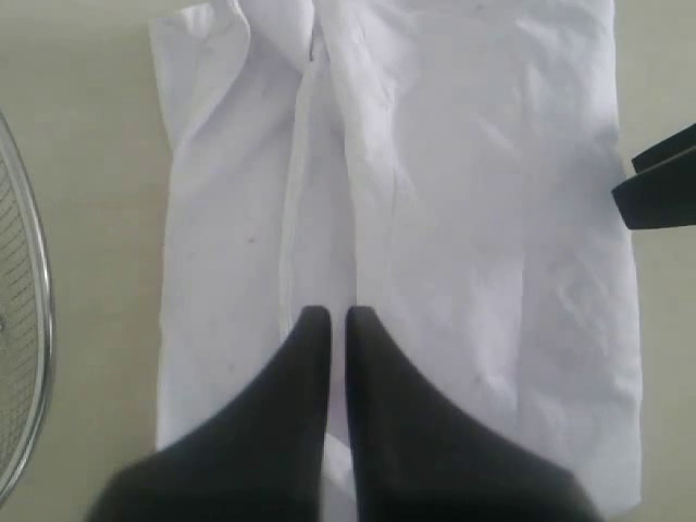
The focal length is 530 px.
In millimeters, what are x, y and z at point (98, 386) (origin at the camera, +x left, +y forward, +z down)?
(130, 283, 78)

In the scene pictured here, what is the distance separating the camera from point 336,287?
0.987 feet

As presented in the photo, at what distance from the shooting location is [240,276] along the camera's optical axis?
299 millimetres

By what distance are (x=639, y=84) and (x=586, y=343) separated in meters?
0.175

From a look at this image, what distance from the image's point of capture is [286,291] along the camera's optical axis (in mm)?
297

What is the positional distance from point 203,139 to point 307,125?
5.9 cm

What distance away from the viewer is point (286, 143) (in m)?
0.315

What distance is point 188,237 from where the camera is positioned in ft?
0.986

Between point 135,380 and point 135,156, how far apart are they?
0.406ft

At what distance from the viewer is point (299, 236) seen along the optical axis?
30.3cm

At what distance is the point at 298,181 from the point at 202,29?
0.345ft

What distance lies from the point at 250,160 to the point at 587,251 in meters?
0.207

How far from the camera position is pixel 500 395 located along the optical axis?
30.1cm

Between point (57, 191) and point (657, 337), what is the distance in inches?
14.05

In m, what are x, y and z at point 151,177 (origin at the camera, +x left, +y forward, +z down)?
(0.110, 0.305, -0.034)

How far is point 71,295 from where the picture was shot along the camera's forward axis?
28.9 cm

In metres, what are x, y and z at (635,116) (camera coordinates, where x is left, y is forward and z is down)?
(-0.187, 0.350, -0.078)

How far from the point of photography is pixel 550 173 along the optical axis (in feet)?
1.072
